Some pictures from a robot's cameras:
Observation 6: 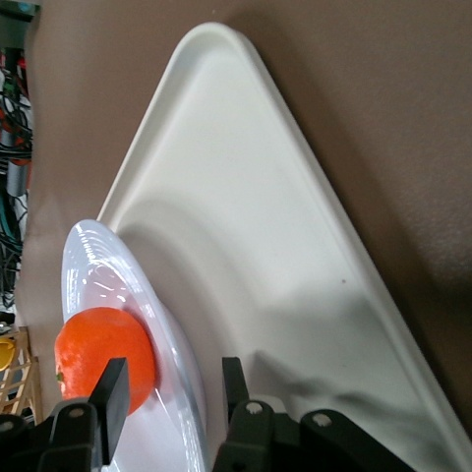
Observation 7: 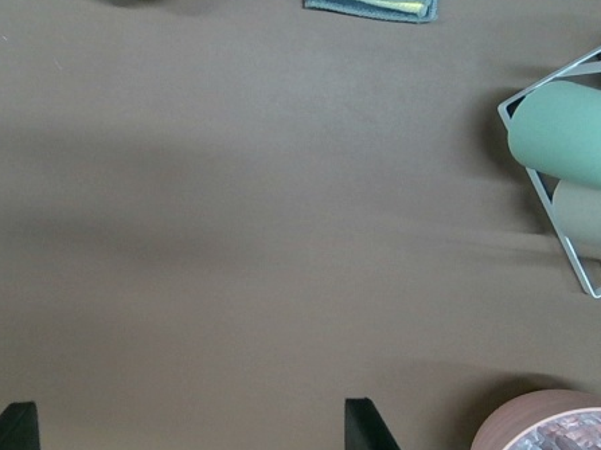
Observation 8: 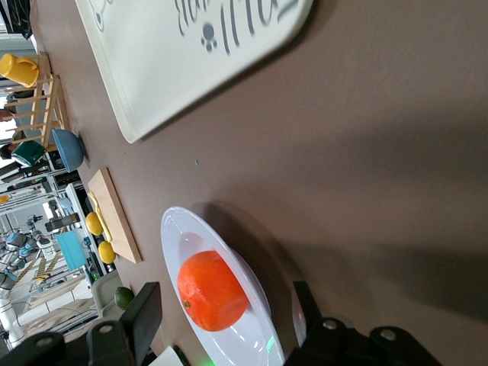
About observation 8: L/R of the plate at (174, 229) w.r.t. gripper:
left
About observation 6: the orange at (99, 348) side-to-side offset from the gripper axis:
left by 1.7 inches
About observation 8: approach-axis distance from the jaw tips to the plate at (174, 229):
6.4 inches
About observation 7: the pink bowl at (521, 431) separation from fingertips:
17.5 inches
